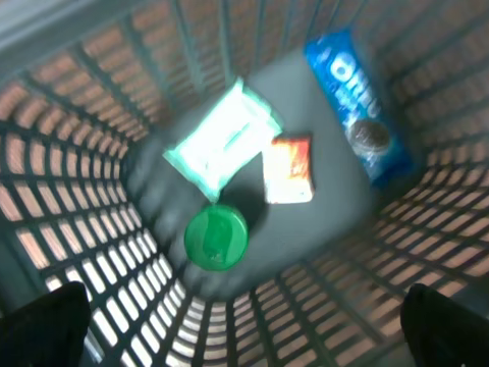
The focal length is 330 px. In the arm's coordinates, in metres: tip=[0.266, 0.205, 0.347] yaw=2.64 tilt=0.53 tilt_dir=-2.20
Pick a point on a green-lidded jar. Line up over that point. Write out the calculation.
Green-lidded jar: at (217, 229)
Going straight down, the gripper lands at: (225, 233)
Error right in the image ≈ -0.008 m
Error up in the image ≈ 0.002 m
Image right, in the arm's axes = (cos(yaw), sin(yaw)) = (cos(2.64), sin(2.64)) = (-0.877, 0.481)
Image up, in the arm's axes = (-sin(yaw), cos(yaw)) = (-0.481, -0.877)
Move = error right × image right + error up × image up = -0.008 × (-0.877, 0.481) + 0.002 × (-0.481, -0.877) = (0.006, -0.006) m
New position = tip + move = (0.266, 0.205) + (0.006, -0.006) = (0.272, 0.199) m
Distance to move = √(0.006² + (-0.006)²) = 0.008 m
Lined up already (within 0.02 m)? 0.008 < 0.02, so yes
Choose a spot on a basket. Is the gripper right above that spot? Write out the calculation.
Basket: at (61, 80)
Going straight down, the gripper lands at: (225, 233)
Error right in the image ≈ -0.114 m
Error up in the image ≈ 0.111 m
Image right, in the arm's axes = (cos(yaw), sin(yaw)) = (cos(2.64), sin(2.64)) = (-0.877, 0.481)
Image up, in the arm's axes = (-sin(yaw), cos(yaw)) = (-0.481, -0.877)
Move = error right × image right + error up × image up = -0.114 × (-0.877, 0.481) + 0.111 × (-0.481, -0.877) = (0.047, -0.152) m
New position = tip + move = (0.266, 0.205) + (0.047, -0.152) = (0.313, 0.053) m
Distance to move = √(0.047² + (-0.152)²) = 0.159 m
Lined up (within 0.02 m)? 0.159 ≥ 0.02, so no
